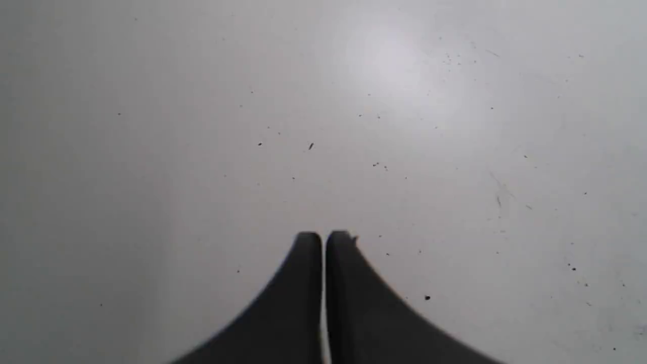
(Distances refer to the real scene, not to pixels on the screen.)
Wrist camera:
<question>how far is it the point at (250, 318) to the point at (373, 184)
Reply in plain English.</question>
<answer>Estimated: 190 mm.</answer>
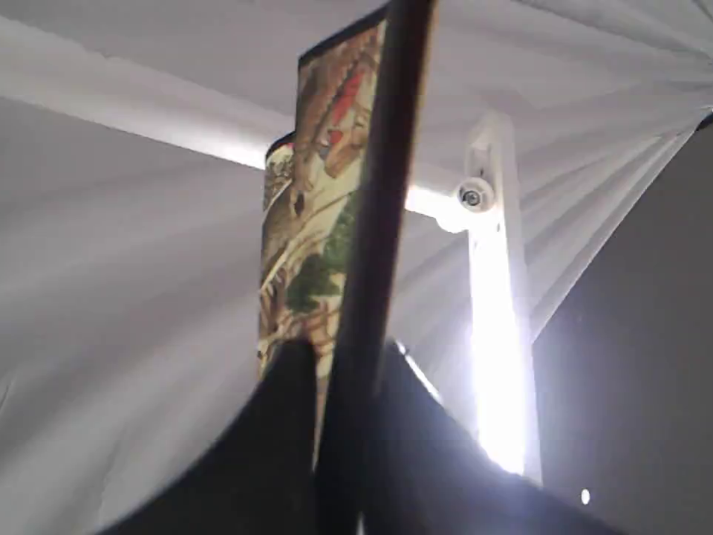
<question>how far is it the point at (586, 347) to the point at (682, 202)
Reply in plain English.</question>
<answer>Estimated: 812 mm.</answer>
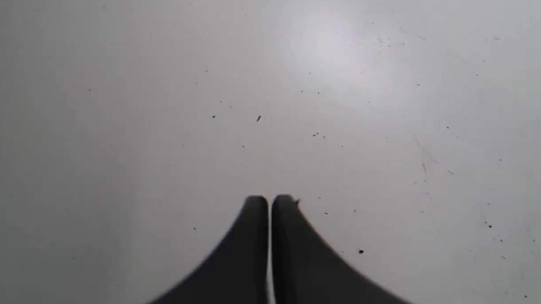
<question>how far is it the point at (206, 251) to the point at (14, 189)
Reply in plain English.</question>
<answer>Estimated: 116 mm.</answer>
